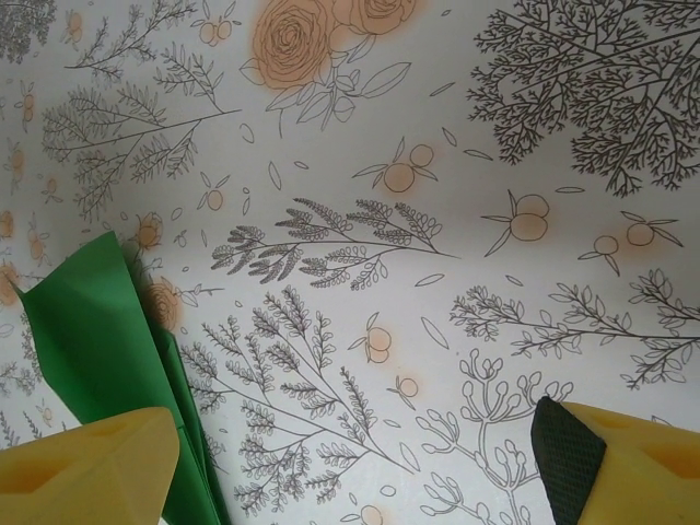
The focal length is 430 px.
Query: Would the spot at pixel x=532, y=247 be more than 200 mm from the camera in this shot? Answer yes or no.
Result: no
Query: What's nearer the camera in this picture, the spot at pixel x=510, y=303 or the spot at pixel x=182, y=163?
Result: the spot at pixel x=510, y=303
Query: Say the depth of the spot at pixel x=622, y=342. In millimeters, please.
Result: 125 mm
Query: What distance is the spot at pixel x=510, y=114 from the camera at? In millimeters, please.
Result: 138 mm
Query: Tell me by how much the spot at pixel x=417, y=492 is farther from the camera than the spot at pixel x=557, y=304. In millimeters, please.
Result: 22 mm
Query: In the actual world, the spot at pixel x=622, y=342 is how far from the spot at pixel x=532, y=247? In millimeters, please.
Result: 38 mm
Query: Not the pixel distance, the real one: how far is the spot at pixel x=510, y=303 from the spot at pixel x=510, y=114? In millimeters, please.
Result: 61 mm
